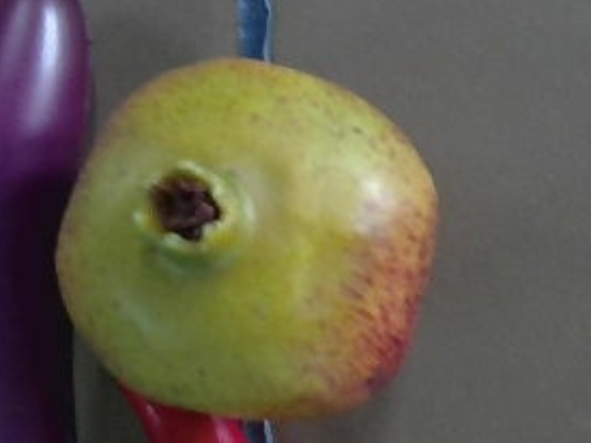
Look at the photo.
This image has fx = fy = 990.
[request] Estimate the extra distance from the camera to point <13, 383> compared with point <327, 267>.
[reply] 58 millimeters.
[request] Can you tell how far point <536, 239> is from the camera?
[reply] 239 millimeters.
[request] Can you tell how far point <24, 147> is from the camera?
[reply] 234 millimeters.
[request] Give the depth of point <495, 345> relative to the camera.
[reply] 242 millimeters.
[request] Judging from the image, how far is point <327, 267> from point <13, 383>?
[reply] 96 millimeters.
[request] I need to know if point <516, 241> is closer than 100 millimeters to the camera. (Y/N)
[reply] N.
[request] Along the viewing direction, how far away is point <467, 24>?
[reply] 243 millimeters.
